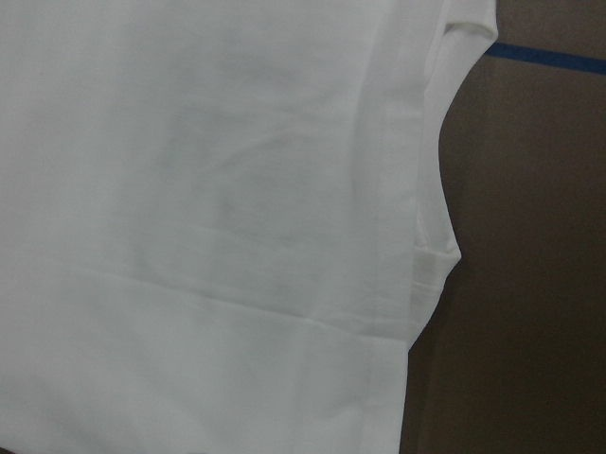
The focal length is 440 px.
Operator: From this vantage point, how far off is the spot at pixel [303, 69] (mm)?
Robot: About 290 millimetres from the camera.
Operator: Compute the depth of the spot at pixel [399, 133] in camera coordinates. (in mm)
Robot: Around 276 millimetres.
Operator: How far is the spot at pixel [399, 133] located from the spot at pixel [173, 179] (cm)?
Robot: Approximately 14.8 centimetres.
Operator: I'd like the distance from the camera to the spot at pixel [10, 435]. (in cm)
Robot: Depth: 26.7 centimetres.
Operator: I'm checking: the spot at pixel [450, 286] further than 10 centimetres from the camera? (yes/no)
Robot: Yes.
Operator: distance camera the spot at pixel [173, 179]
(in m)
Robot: I'd say 0.286 metres.
